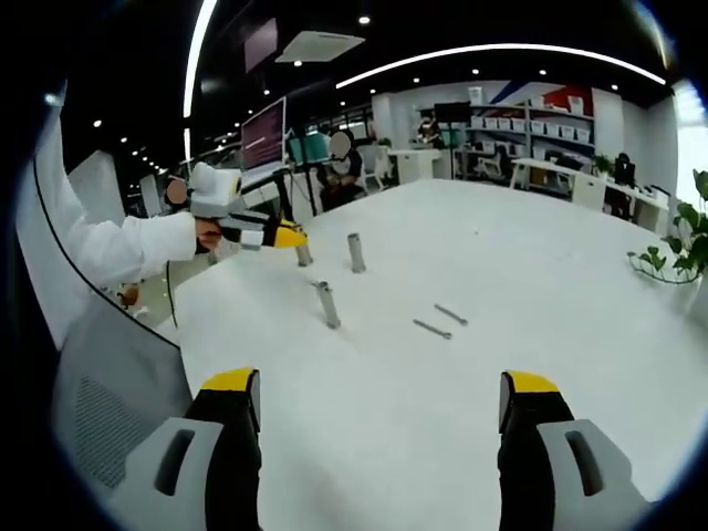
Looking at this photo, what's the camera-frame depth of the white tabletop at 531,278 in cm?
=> About 31.9cm from the camera.
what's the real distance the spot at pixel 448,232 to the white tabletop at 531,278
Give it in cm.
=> I'd say 22.4cm.
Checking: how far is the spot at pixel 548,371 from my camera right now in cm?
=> Estimated at 18.0cm.
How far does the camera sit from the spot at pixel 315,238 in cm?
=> About 56.9cm.
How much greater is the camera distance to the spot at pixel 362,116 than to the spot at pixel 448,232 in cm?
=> The spot at pixel 362,116 sits 450.5cm further back.
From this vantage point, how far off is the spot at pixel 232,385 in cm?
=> 8.6cm from the camera.
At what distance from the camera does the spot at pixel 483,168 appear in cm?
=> Close to 379.4cm.
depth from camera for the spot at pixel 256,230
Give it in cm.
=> 29.3cm, roughly.
